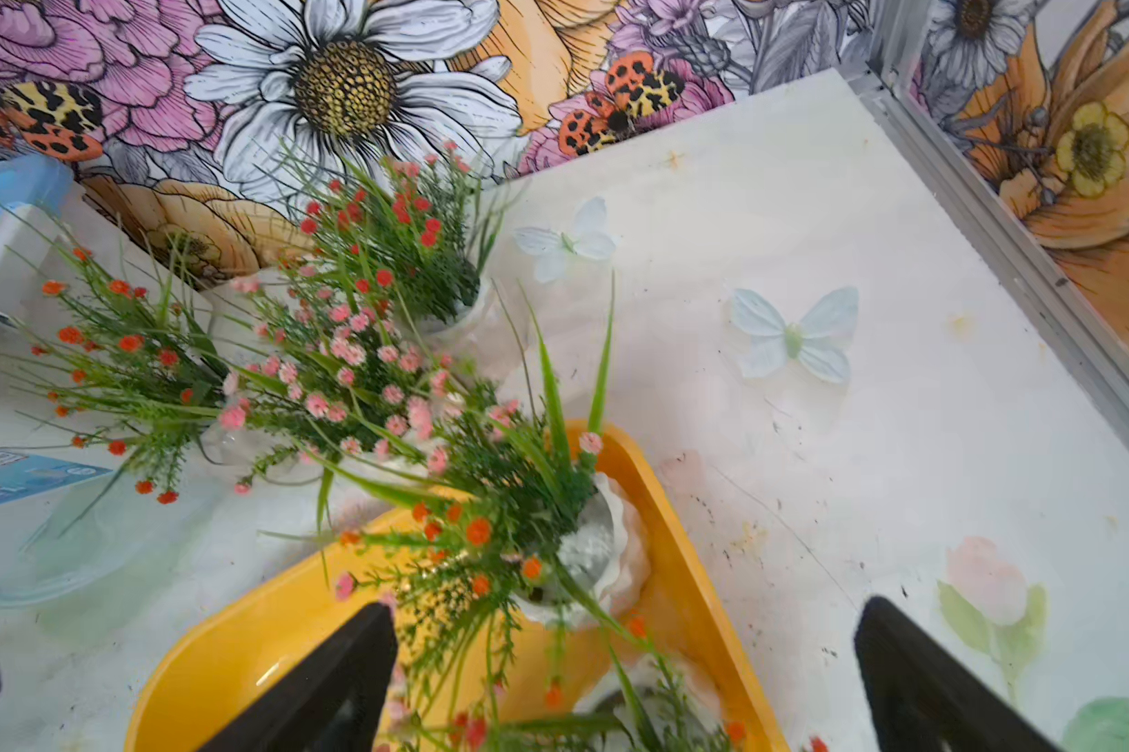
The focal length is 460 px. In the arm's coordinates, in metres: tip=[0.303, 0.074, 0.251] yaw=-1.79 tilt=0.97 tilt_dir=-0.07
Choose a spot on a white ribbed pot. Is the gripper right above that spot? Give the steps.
White ribbed pot: pixel (601, 552)
Where the gripper would land: (694, 623)
Offset right in the picture ≈ -0.047 m
Offset up in the picture ≈ 0.033 m
Picture right, in the arm's axes = (cos(yaw), sin(yaw)) = (cos(-1.79), sin(-1.79)) = (-0.217, -0.976)
Picture up, in the arm's axes = (-sin(yaw), cos(yaw)) = (0.976, -0.217)
Move = offset right * picture right + offset up * picture up = -0.047 * (-0.217, -0.976) + 0.033 * (0.976, -0.217) = (0.042, 0.039) m
Goal = tip + move = (0.303, 0.074) + (0.042, 0.039) = (0.345, 0.113) m
Length of the move = sqrt(0.042^2 + 0.039^2) = 0.057 m
Lined up (within 0.02 m)? 0.057 >= 0.02, so no
